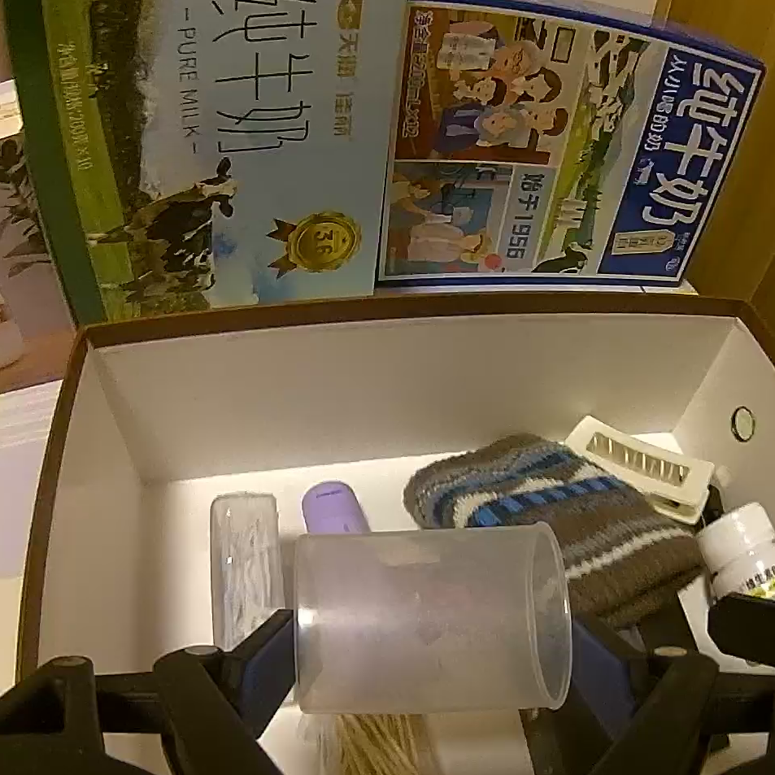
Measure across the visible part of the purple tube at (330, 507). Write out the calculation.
Actual span ≈ 3.0 cm
Opposite edges: (302, 508), (360, 506)
Span in pixels = sqrt((360 - 302)^2 + (508 - 506)^2) = 58 px
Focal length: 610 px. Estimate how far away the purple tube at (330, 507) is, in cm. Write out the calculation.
Distance from the camera = focal length * actual span / span in pixels = 610 * 3.0 / 58 = 31.6 cm
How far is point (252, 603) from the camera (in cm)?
23.4
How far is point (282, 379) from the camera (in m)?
0.28
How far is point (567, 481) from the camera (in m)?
0.28
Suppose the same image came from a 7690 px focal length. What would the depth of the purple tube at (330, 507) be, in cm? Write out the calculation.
Distance from the camera = focal length * actual span / span in pixels = 7690 * 3.0 / 58 = 397.8 cm
